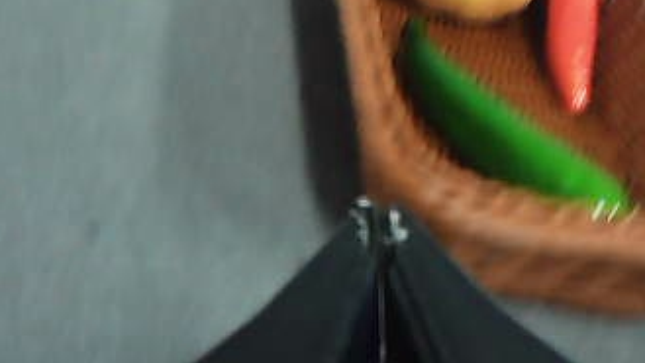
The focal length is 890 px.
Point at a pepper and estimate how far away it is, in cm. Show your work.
Pixel: (477, 122)
Endpoints: (476, 169), (520, 114)
Size in the image = sqrt((520 - 476)^2 + (169 - 114)^2) = 70 px
Physical size ≈ 2.9 cm
Distance from the camera = focal length * physical size / size in the image = 890 * 2.9 / 70 = 36.9 cm
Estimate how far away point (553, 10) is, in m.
0.473
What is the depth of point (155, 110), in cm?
35.0
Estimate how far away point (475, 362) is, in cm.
8.6
